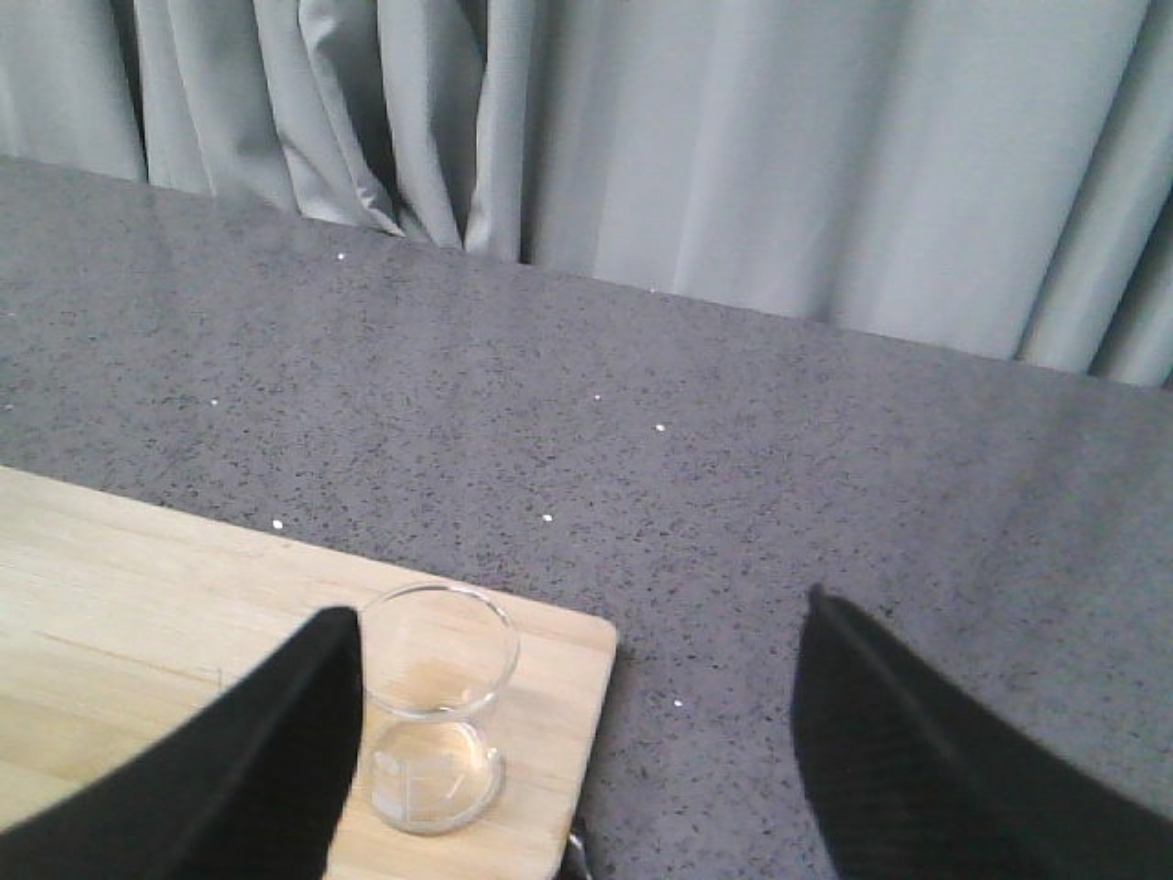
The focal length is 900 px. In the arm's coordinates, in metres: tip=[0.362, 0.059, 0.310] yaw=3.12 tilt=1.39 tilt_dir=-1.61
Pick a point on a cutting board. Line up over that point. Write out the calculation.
Cutting board: pixel (136, 605)
Spot straight below the gripper: below the image
Error right in the image ≈ -0.153 m
Error up in the image ≈ 0.167 m
Image right, in the arm's axes = (cos(yaw), sin(yaw)) = (cos(3.12), sin(3.12)) = (-1.000, 0.022)
Image up, in the arm's axes = (-sin(yaw), cos(yaw)) = (-0.022, -1.000)
Move = error right × image right + error up × image up = -0.153 × (-1.000, 0.022) + 0.167 × (-0.022, -1.000) = (0.149, -0.170) m
Target = tip + move = (0.362, 0.059) + (0.149, -0.170) = (0.511, -0.111) m
Distance to move = √(0.149² + (-0.170)²) = 0.226 m
Already lined up (within 0.02 m)? 0.226 ≥ 0.02, so no
